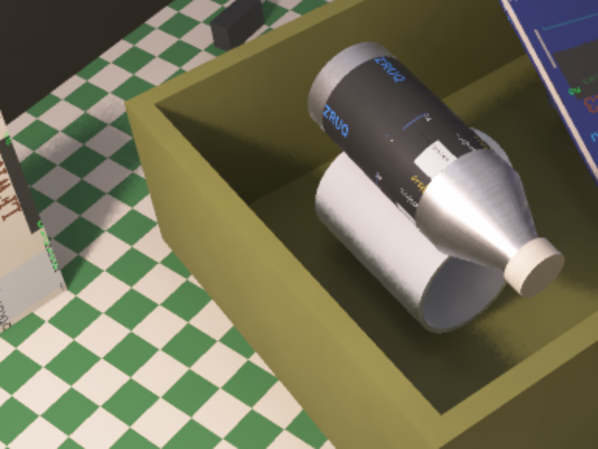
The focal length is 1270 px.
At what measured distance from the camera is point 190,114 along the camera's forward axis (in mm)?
767

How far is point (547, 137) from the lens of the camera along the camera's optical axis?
856 millimetres

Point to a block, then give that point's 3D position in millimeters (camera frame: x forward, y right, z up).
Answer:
[236,22], at (948, -47, 151)

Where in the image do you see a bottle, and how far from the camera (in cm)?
(431, 165), 66.7 cm

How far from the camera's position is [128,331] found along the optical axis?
31.02 inches

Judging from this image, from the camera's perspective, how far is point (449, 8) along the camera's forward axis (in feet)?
2.758

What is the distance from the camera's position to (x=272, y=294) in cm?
67.3

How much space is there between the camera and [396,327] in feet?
2.499

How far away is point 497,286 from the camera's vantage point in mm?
757

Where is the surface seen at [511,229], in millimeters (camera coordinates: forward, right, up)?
(651, 110, -3)

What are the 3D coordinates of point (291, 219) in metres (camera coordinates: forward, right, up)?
(0.831, -0.005, 0.003)

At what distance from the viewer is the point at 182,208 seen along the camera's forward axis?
0.752m
